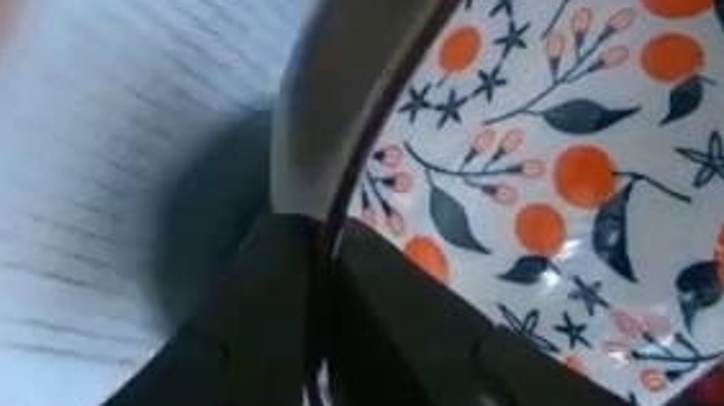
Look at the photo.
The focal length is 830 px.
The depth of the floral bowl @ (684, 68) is 0.174 meters.
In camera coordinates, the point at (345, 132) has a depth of 0.098 meters.
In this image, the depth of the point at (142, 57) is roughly 0.287 meters.
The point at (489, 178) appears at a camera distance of 0.171 meters.
